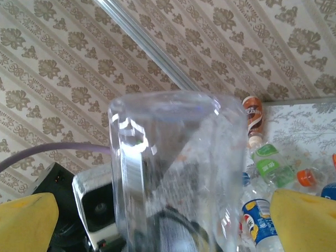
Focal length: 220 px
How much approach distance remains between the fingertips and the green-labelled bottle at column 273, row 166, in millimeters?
284 millimeters
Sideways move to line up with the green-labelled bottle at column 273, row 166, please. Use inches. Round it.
right by 9 inches
